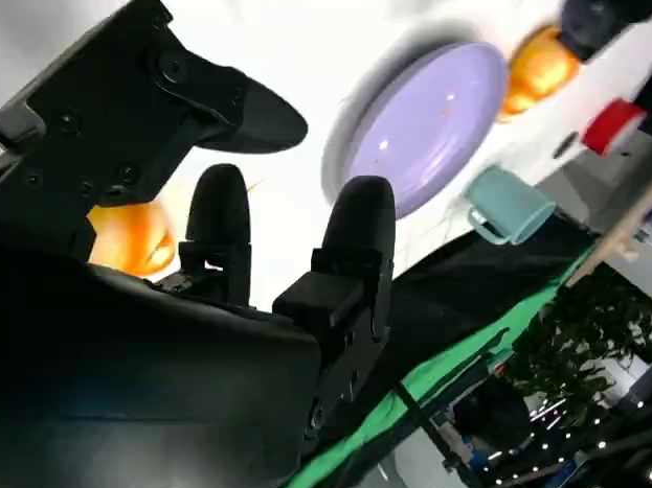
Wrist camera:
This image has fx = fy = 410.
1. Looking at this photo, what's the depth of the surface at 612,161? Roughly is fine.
181 centimeters, roughly.
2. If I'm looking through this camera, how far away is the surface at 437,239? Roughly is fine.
Its depth is about 65 centimeters.
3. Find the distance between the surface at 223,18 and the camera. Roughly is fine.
Somewhere near 21 centimeters.
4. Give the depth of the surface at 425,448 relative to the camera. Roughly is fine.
Looks like 170 centimeters.
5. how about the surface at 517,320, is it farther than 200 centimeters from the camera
No.
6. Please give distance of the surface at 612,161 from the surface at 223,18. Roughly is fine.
Close to 210 centimeters.
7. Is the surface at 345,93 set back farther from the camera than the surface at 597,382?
No.
